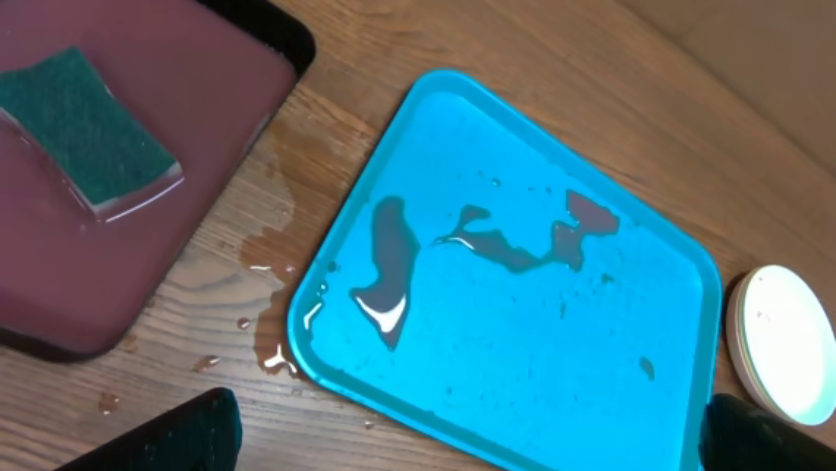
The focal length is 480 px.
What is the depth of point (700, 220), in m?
0.589
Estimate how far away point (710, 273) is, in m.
0.547
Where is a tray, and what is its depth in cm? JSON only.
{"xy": [222, 68], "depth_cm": 35.4}
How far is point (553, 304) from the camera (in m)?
0.443
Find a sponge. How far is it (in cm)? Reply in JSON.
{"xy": [88, 126], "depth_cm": 28.0}
